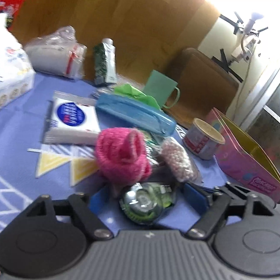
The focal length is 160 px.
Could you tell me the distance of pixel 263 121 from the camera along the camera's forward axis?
0.627 meters

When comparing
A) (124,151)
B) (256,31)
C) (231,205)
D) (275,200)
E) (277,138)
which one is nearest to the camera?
(231,205)

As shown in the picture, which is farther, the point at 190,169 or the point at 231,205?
the point at 190,169

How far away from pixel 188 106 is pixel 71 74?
423 mm

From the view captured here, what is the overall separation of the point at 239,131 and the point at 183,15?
49.9cm

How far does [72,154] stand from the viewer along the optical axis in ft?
0.579

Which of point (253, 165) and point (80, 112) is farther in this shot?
point (253, 165)

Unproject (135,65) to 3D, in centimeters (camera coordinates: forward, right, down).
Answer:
(47.4, -1.5, -23.8)

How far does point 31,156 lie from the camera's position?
0.141 metres

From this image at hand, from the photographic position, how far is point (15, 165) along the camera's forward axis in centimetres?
12.2

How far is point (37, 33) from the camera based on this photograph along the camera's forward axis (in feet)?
1.034

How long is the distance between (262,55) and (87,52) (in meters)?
0.760

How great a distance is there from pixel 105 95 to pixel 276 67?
845mm

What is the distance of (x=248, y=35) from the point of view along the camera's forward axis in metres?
0.417

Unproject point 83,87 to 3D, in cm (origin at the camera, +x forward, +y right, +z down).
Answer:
(34.7, -13.3, -12.4)

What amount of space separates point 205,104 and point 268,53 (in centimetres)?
48.0

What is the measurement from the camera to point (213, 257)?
0.040m

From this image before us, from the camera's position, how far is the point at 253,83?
629 millimetres

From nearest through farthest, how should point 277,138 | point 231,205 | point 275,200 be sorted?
point 231,205
point 275,200
point 277,138

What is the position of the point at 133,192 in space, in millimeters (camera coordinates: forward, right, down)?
(146, -6, 49)

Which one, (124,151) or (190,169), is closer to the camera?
(124,151)

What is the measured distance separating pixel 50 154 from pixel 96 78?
29.3 cm

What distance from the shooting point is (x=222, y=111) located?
0.652 meters
